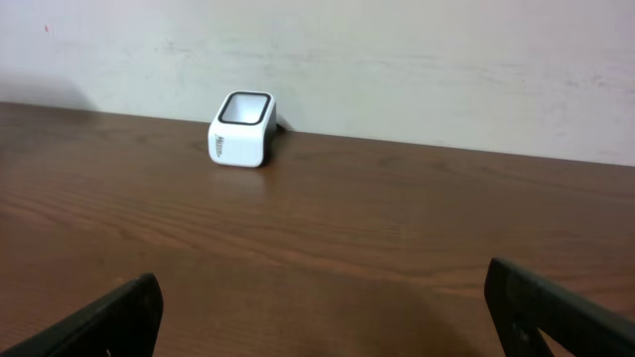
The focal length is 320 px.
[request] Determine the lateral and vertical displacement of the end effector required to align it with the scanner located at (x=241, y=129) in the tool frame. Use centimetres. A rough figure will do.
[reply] left by 11, then down by 6
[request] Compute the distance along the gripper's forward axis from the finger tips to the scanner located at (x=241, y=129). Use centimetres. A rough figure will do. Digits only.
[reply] 39
